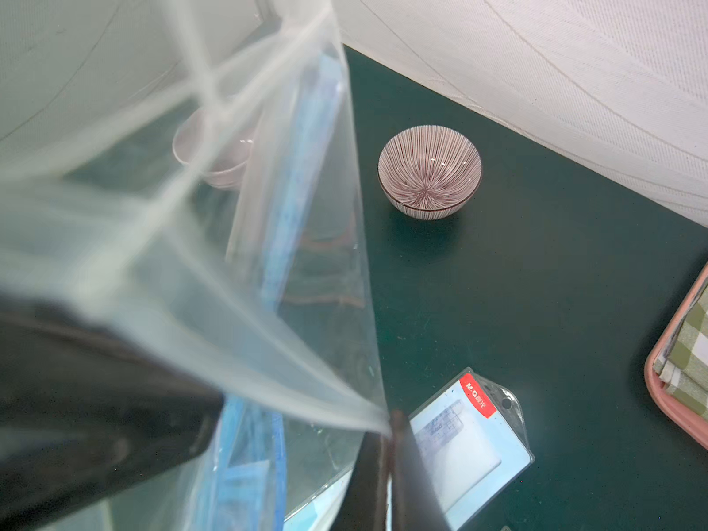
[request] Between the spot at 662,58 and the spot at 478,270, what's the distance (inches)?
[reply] 10.6
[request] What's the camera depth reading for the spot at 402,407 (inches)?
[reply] 11.1
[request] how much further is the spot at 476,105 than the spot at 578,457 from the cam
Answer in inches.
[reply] 7.7
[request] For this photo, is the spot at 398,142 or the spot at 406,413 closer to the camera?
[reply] spot at 406,413
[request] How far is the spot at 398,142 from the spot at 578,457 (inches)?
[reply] 13.5
